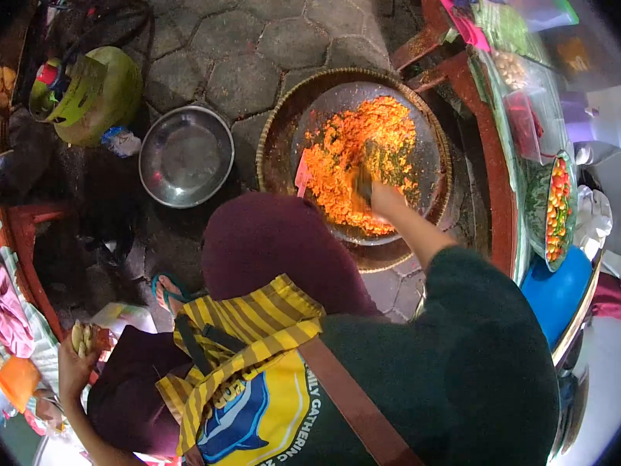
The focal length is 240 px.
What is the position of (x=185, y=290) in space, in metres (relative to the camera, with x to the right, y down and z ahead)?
(-0.337, 0.155, 0.570)

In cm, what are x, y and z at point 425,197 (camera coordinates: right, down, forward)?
(31.6, -9.8, 59.8)

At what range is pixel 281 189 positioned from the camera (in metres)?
0.57

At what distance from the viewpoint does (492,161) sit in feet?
1.35

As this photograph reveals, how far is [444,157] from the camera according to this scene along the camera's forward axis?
0.66 m

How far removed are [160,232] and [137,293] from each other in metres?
0.23

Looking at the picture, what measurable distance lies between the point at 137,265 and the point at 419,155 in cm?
86.4

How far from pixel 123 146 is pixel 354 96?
0.59 metres

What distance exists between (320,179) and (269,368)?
0.43m

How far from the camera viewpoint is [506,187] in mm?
389

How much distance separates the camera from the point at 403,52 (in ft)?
1.68

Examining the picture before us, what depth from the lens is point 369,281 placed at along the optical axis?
70.3 centimetres

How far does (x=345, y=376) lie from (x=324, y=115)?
0.52m

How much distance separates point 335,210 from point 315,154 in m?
0.14

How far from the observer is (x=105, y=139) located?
37.2cm

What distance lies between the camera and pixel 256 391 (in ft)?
0.61

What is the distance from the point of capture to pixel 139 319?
1.587 ft

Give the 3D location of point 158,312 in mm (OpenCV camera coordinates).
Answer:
(-457, 239, 586)
